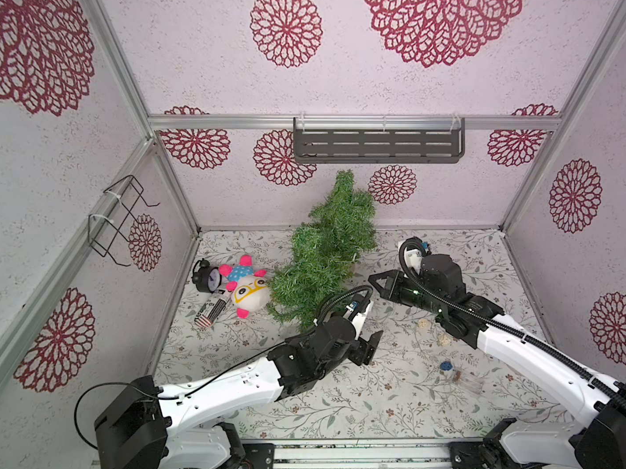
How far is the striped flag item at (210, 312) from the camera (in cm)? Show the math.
Edges: (199, 326), (221, 298)
True size: about 10.0 cm
Size in pixels = sqrt((221 - 199)^2 + (326 - 298)^2) = 36 px
Focal length: about 330 px
Depth = focal length * true size / size in pixels = 330 * 10.0 / 36 = 91.7 cm
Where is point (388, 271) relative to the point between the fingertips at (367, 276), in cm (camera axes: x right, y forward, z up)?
4.2, -5.0, 1.3
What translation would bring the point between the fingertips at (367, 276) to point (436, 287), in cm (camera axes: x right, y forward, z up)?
11.1, -16.8, -1.1
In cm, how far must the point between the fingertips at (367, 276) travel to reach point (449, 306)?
22.1
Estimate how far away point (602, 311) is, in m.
0.84
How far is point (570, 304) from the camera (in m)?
0.95
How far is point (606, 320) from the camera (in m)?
0.83
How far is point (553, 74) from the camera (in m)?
0.87
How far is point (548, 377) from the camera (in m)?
0.47
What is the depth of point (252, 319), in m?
0.99
